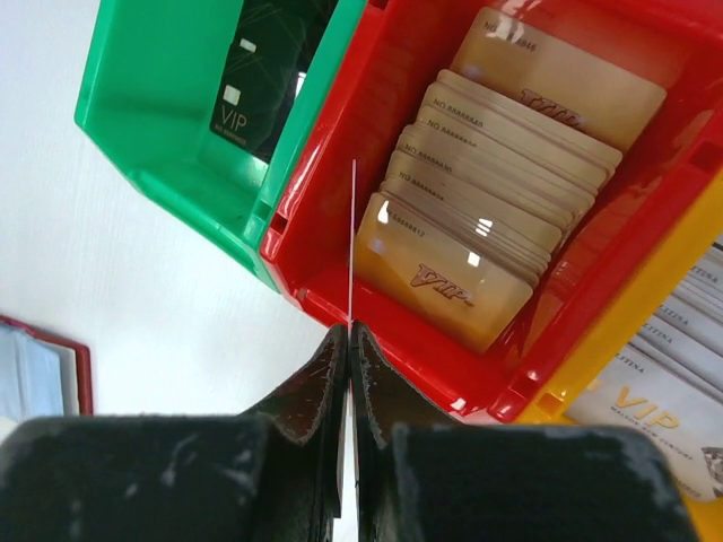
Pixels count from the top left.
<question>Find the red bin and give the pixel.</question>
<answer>(340,306)</answer>
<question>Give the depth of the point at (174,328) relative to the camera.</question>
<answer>12.8 inches</answer>
